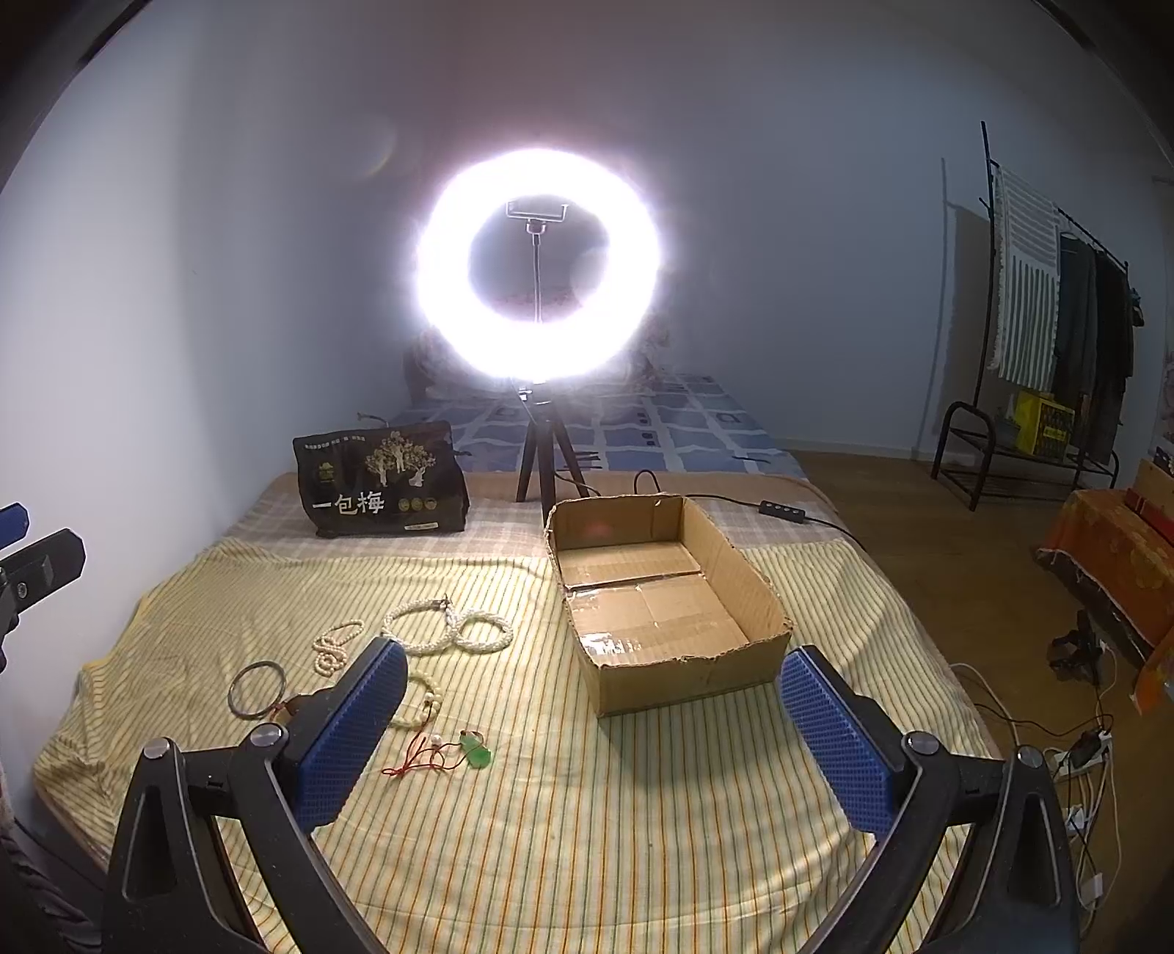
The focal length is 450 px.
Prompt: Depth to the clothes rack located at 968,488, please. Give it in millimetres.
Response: approximately 1501 mm

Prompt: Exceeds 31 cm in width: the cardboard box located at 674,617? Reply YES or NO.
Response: NO

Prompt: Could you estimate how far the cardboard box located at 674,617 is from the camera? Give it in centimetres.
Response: approximately 43.1 cm

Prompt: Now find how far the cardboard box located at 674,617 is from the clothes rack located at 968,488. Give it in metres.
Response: approximately 1.942 m

